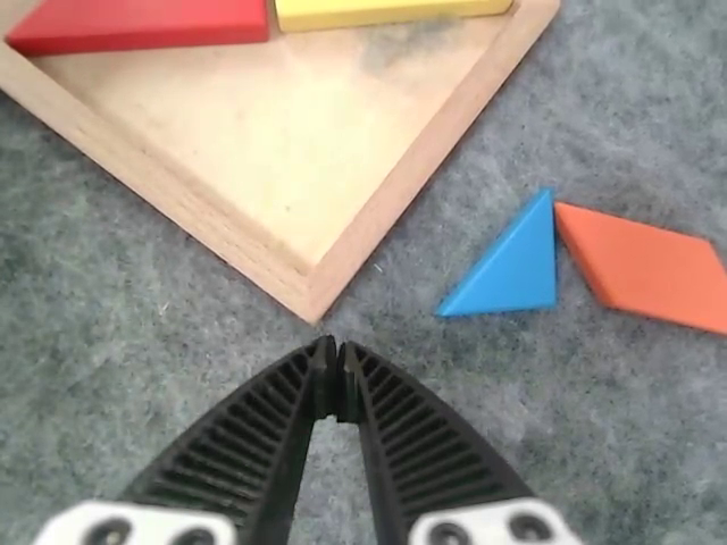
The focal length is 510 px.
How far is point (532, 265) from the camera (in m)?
0.15
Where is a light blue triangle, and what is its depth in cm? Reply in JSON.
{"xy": [512, 267], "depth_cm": 14.8}
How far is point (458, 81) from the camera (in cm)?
15.6
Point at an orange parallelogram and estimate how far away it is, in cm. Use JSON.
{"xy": [642, 267], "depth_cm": 15.0}
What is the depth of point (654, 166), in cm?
16.2
